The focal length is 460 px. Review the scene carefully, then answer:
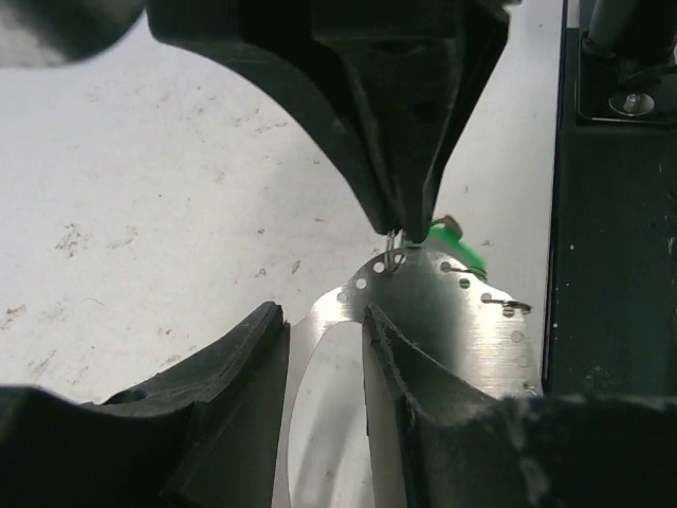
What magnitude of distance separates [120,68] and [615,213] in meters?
0.521

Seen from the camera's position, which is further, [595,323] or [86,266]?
[86,266]

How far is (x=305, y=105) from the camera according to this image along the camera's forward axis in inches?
4.56

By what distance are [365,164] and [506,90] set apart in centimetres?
30.3

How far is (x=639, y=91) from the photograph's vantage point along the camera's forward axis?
0.350 meters

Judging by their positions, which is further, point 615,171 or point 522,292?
point 615,171

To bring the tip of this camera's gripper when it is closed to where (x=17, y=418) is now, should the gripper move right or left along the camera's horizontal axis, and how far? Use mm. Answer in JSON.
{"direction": "left", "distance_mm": 18}

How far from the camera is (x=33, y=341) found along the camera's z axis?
1.006 feet

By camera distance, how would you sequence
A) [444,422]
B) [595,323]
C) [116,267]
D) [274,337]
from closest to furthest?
[444,422] < [274,337] < [595,323] < [116,267]

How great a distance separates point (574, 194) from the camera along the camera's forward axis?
0.308 meters

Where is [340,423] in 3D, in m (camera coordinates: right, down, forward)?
(0.001, 0.090, 0.241)

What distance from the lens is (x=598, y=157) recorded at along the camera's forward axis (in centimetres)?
32.4

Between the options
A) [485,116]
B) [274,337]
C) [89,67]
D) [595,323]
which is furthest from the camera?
[89,67]

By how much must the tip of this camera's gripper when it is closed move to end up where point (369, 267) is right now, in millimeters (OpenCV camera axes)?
(18, -13, 35)

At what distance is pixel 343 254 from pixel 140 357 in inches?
5.72

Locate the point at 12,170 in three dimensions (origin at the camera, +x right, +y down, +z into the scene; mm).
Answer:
(-313, -80, 434)

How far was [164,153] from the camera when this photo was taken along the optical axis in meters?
0.410

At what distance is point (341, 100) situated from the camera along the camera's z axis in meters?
0.114

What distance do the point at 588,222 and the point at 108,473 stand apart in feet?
1.018

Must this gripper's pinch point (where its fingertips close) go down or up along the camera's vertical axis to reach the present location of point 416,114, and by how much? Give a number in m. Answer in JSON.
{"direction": "up", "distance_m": 0.051}

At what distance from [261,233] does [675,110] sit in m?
0.315

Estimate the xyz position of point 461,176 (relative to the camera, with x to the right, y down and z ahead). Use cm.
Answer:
(9.0, -5.7, 33.5)

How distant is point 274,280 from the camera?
305mm

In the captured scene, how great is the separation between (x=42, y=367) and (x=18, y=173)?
9.11 inches

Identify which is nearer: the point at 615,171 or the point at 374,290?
the point at 374,290

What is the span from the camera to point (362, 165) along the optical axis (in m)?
0.136

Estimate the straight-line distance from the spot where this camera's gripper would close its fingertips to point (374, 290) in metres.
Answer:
0.038
